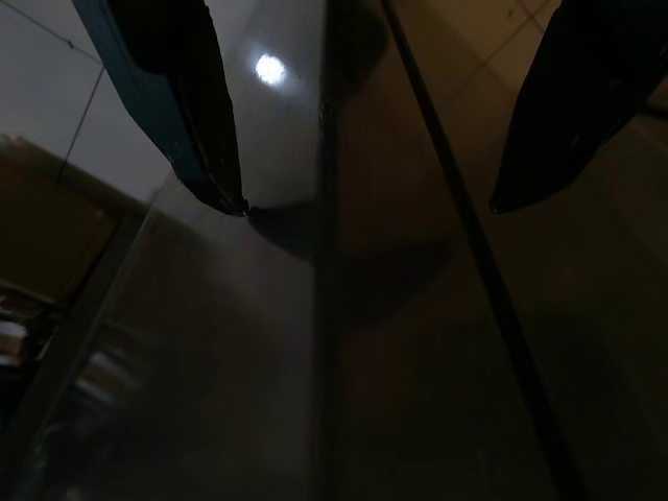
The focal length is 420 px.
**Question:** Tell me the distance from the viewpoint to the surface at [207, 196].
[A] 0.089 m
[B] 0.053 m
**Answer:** A

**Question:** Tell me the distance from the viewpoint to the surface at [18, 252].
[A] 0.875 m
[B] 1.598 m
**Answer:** A

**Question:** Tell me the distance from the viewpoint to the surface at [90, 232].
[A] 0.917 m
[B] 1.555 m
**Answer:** A

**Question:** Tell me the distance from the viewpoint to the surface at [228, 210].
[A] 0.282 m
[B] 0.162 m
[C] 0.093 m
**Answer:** C

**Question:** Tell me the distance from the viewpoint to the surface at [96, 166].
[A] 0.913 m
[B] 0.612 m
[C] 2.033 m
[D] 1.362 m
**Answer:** A

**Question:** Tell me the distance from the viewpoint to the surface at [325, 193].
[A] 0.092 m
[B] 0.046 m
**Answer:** A

